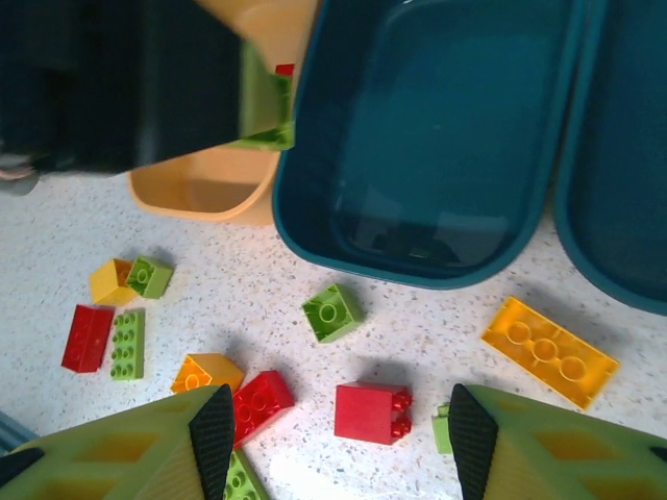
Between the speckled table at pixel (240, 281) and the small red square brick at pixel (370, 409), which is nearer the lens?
small red square brick
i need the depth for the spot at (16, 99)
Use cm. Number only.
9.4
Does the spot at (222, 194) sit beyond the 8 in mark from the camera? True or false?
true
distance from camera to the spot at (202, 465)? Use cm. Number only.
7.5
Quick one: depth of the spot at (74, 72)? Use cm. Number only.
10.6
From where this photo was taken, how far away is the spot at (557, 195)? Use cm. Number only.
19.5
